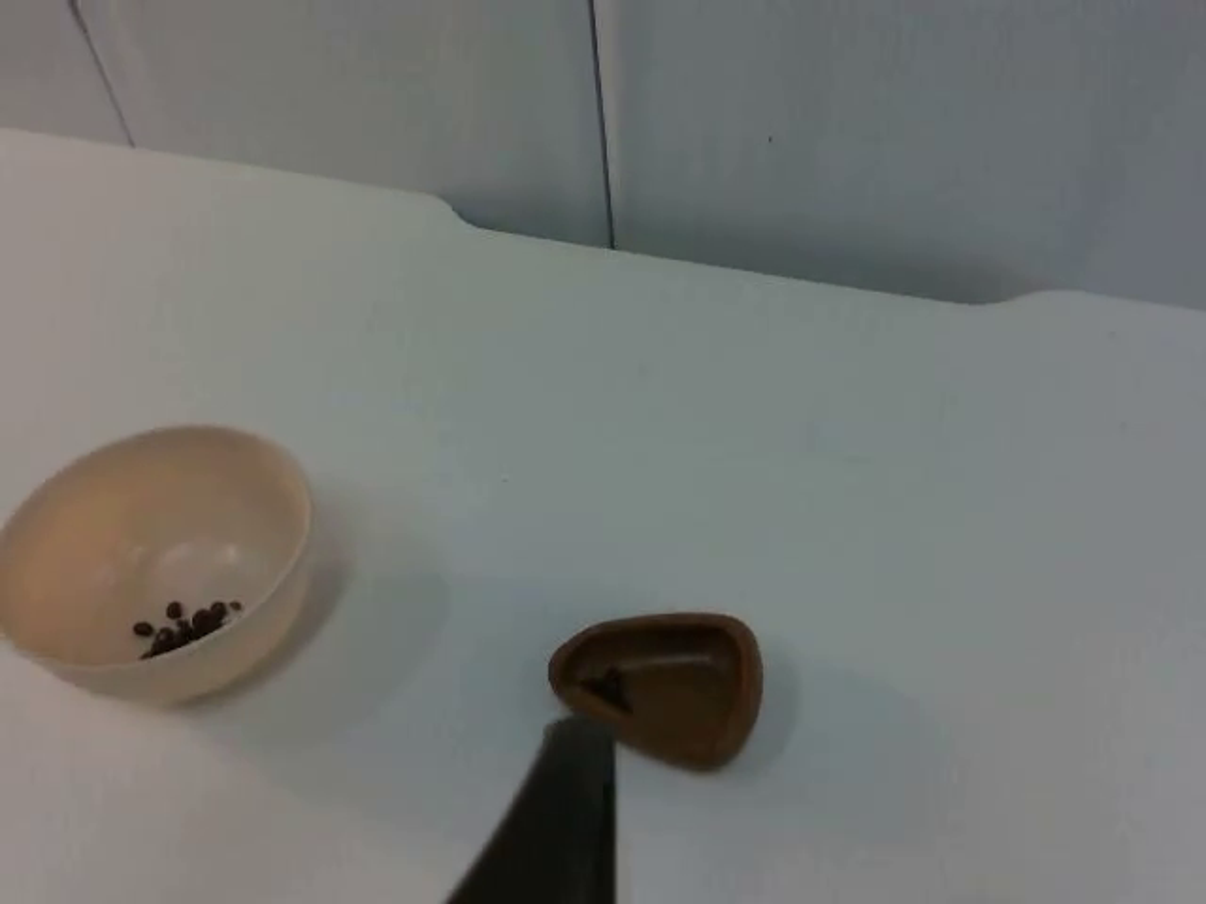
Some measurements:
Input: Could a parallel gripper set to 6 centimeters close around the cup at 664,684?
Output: No
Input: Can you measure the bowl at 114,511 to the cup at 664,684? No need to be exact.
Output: 29 centimeters
